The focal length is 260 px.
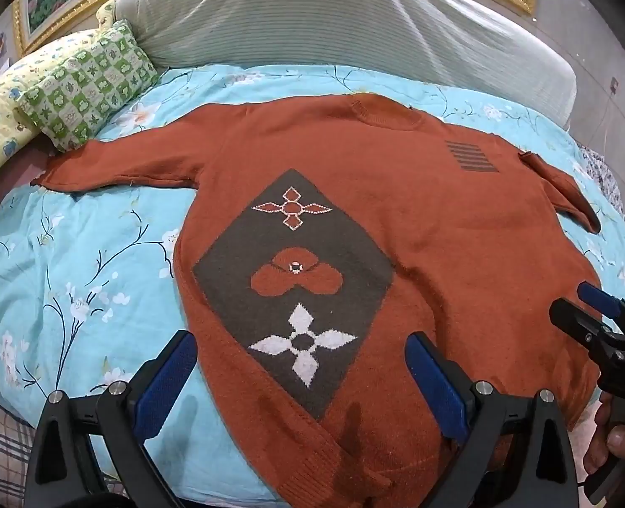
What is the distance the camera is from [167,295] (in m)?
0.21

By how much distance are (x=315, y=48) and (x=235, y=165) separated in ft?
1.55

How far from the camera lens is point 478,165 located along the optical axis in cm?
32.8

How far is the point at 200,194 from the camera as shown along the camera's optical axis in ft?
0.92

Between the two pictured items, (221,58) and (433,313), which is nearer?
(433,313)

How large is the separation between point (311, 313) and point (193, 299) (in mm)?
96

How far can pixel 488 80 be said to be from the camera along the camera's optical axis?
0.54 meters

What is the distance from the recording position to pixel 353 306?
21.2 centimetres

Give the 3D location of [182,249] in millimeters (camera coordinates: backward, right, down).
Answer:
(-235, -128, -5)

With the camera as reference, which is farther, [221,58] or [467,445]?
[221,58]

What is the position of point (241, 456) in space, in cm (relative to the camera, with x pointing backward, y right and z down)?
(-14.0, -5.0, 14.6)

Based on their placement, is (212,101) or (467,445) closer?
(467,445)

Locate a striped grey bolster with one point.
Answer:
[348, 24]

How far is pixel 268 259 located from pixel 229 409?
13.5 cm

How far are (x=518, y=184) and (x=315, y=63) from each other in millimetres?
554

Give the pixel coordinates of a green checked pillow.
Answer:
(88, 87)

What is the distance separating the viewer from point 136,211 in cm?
27.1

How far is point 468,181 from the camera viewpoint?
30.1 centimetres

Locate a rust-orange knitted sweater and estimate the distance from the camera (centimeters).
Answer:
(453,238), 24.2 centimeters

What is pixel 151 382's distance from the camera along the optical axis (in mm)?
71

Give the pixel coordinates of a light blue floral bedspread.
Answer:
(76, 271)
